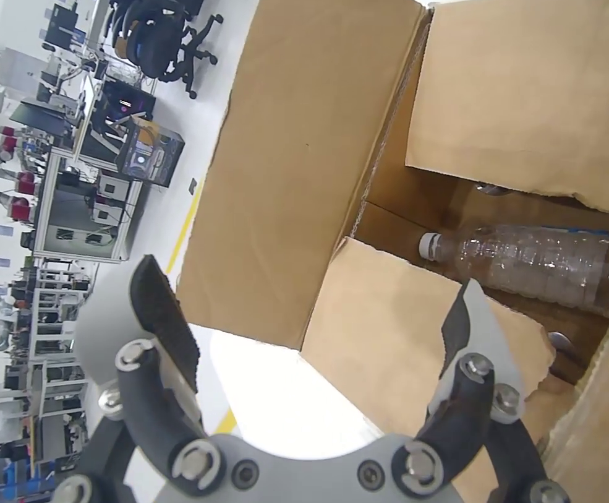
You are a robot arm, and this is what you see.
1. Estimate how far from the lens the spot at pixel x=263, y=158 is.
The spot at pixel x=263, y=158 sits about 0.245 metres away.
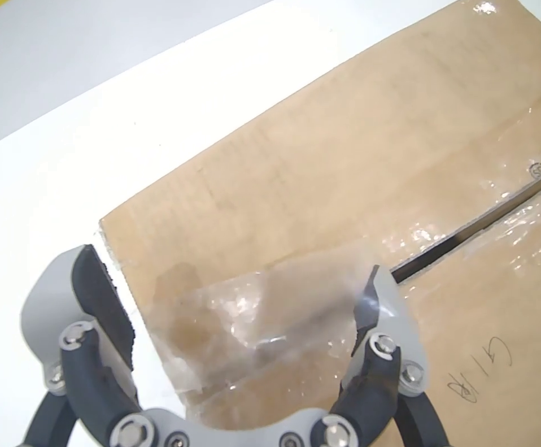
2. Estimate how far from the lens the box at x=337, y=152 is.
The box at x=337, y=152 sits about 0.168 metres away.
